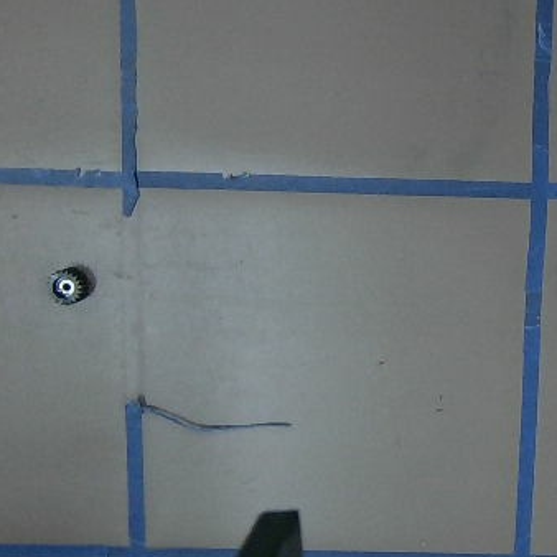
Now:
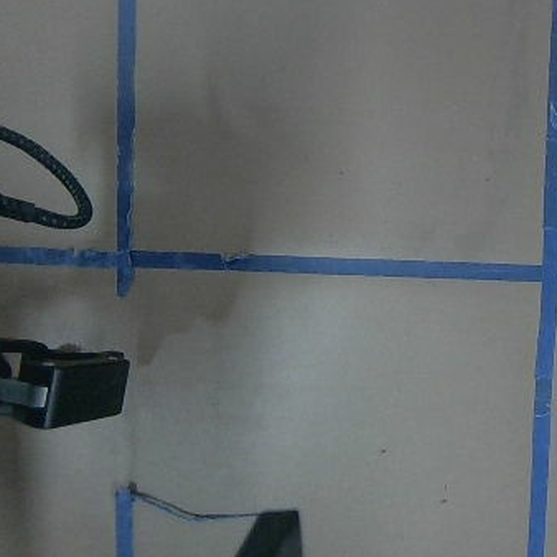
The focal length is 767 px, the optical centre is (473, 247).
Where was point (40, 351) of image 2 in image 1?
moved
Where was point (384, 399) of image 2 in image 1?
[381, 313]
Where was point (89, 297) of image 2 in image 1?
[96, 216]
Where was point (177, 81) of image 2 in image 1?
[177, 5]
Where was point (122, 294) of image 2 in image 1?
[128, 213]
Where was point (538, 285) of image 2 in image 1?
[527, 202]
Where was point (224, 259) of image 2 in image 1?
[226, 179]
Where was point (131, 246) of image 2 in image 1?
[135, 166]
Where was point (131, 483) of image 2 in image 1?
[139, 396]
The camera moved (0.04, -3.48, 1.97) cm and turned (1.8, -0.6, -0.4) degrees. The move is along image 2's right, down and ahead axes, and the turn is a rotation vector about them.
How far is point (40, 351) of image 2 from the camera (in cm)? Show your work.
Match in image 1: it moved, so can't triangulate
Depth: about 36.4 cm
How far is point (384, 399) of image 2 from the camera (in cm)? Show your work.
Match in image 1: (381, 313)
Lens distortion: small
Corrected for the turn = (381, 313) rotated by (-1.8, 0.6, 0.4) degrees = (388, 337)
Shift in y = 337 - 399 = -62 px
Pixels from centre = 337 - 247 = 90 px
Depth = (focal length * move down - pixels from centre * move ahead) / shift = (767 * (-3.48) - 90 * 1.97) / (-62) = (-2669.16 - 177.3) / (-62) = -2846.46 / (-62) = 45.9 cm
